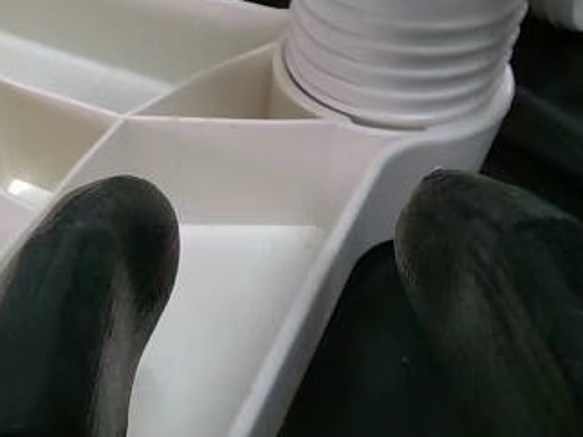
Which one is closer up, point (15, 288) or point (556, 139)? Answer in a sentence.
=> Looking at point (15, 288) and point (556, 139), the camera sits closer to point (15, 288).
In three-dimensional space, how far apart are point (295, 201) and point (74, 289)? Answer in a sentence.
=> The distance of point (295, 201) from point (74, 289) is about 119 mm.
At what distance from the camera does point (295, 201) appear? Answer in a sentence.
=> Point (295, 201) is at a depth of 183 mm.
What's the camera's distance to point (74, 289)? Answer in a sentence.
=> Looking through the camera, point (74, 289) is about 67 mm away.
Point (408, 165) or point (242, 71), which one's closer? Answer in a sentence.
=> Between point (242, 71) and point (408, 165), the one more in the foreground is point (408, 165).
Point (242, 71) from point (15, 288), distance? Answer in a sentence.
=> The segment joining point (242, 71) and point (15, 288) has a length of 150 mm.
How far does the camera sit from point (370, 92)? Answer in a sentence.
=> The z-distance from the camera to point (370, 92) is 172 mm.
